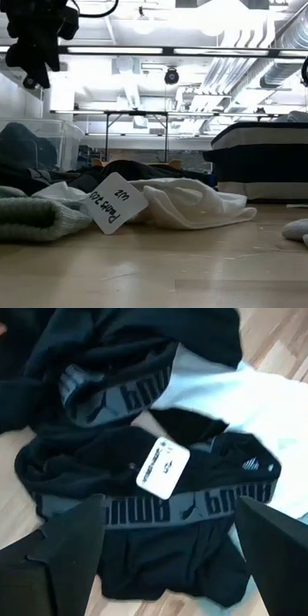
end effector to the black garment at (149, 498) axial:
0.14 m
